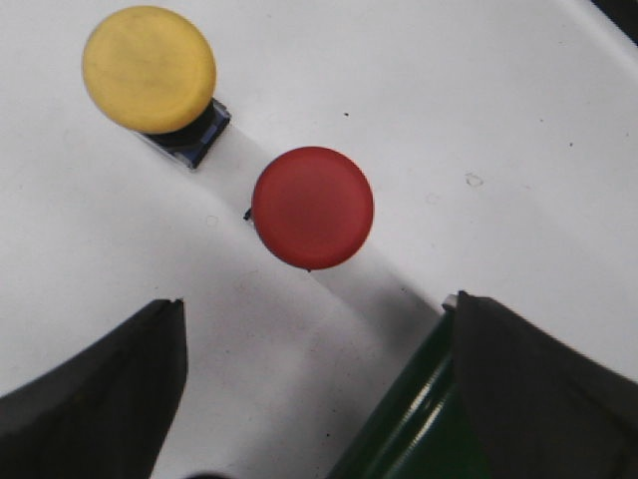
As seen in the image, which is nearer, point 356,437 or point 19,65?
point 356,437

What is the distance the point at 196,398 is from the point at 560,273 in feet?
0.60

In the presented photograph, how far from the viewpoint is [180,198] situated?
0.714 ft

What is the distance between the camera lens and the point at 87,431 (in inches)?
2.87

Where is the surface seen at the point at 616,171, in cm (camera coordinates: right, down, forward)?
(15.4, -2.4, 25.6)

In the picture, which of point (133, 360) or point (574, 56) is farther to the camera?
point (574, 56)

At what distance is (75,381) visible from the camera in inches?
2.99

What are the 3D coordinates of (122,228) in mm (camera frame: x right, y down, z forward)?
(-86, 5, 213)

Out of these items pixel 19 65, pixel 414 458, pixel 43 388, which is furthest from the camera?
pixel 19 65

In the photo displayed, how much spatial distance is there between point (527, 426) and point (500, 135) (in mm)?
186

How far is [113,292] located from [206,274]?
0.129 feet

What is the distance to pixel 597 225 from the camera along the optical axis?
0.25 metres

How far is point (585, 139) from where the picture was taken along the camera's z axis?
0.833 feet

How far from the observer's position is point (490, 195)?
24.3cm

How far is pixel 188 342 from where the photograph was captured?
8.43 inches

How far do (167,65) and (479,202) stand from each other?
161 millimetres

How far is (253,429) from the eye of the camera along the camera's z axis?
21.6cm

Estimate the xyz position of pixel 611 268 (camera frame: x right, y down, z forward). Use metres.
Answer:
(0.149, 0.026, 0.252)

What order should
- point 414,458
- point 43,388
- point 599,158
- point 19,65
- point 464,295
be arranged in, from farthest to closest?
point 599,158, point 19,65, point 414,458, point 464,295, point 43,388

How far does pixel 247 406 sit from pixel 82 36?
0.18m

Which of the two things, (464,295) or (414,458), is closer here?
(464,295)

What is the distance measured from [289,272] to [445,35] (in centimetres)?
14.0

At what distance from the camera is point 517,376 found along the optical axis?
0.09 metres
